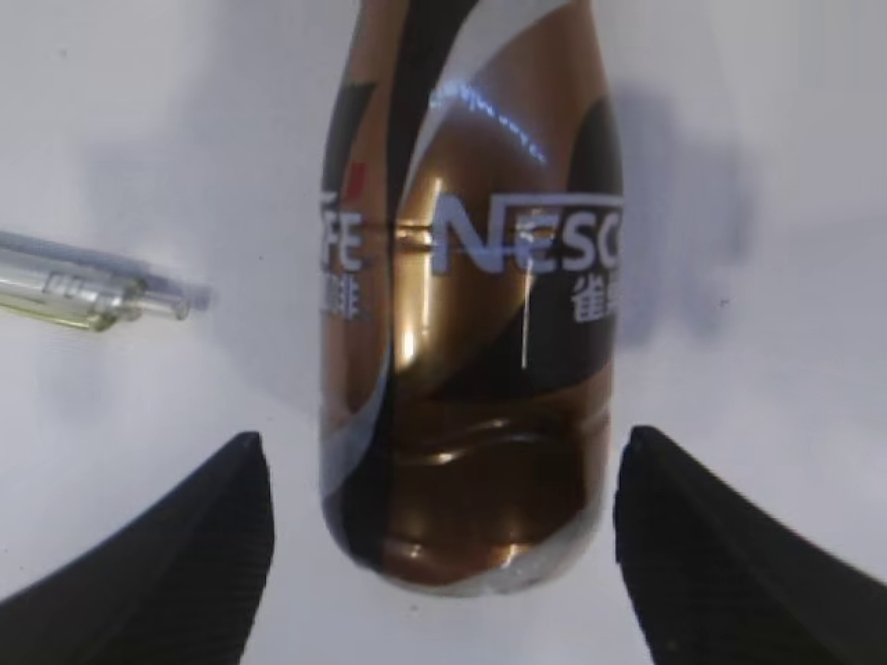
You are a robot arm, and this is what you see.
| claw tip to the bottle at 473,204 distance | 44 mm |
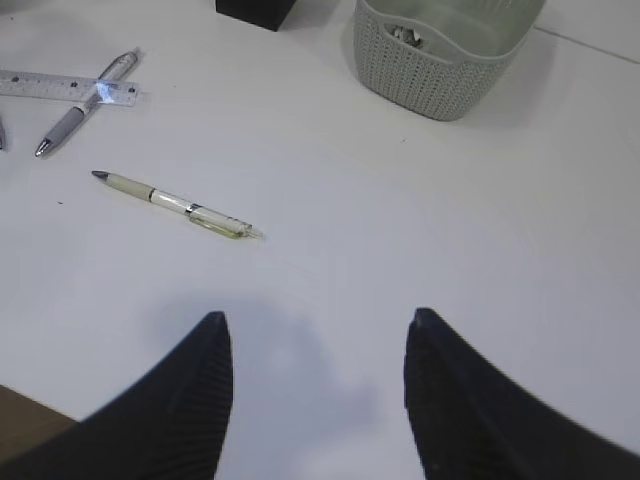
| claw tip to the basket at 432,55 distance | 357 mm |
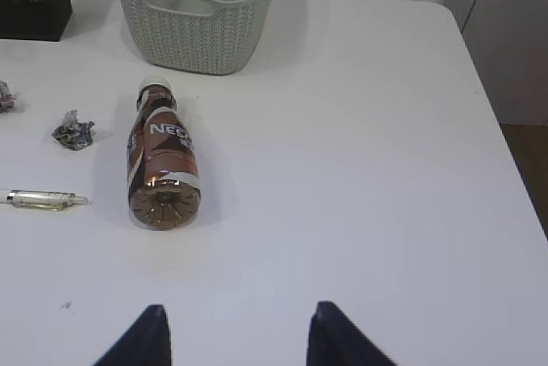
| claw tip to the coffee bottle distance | 256 mm |
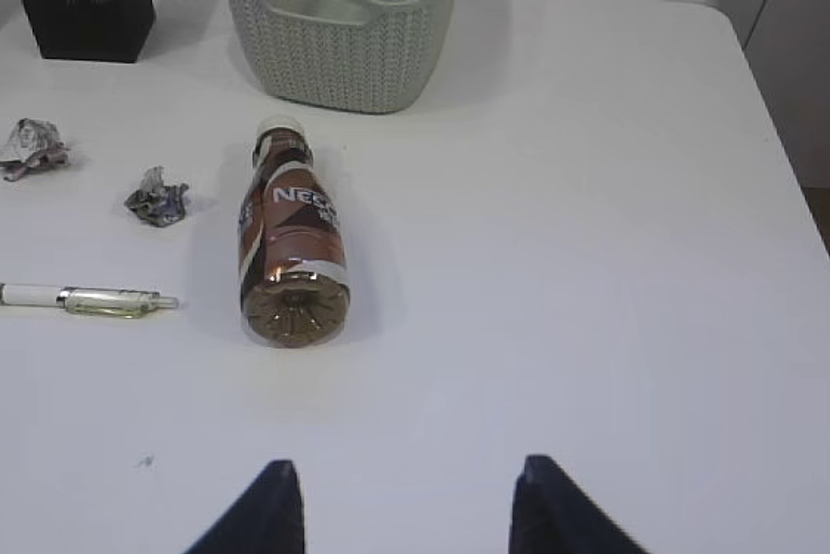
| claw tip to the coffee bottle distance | 254 mm |
